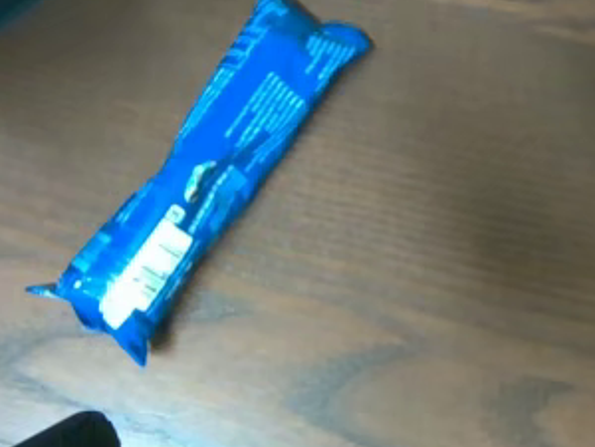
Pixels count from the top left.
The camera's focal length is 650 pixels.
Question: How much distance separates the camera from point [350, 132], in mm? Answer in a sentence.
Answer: It's 328 mm away.

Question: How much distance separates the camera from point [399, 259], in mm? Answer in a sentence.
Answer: It's 311 mm away.

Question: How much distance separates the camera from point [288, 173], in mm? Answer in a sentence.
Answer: It's 326 mm away.

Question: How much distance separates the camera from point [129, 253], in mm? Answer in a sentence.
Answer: It's 285 mm away.

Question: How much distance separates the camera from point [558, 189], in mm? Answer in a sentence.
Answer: It's 311 mm away.

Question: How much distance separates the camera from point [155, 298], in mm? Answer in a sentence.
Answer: It's 292 mm away.

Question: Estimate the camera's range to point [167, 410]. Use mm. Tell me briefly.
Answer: Maybe 306 mm.

